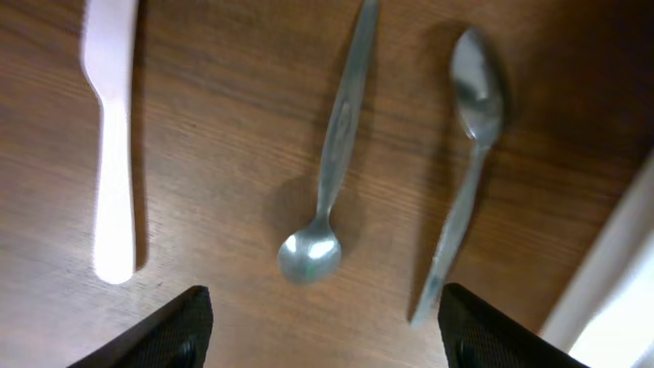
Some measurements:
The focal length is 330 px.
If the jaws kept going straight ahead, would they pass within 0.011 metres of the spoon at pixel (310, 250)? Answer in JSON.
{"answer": false}

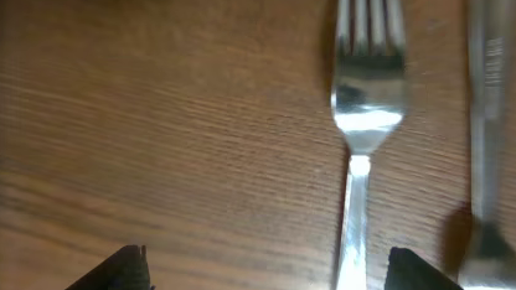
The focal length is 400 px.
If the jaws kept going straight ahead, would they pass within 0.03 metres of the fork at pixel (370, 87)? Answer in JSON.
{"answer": false}

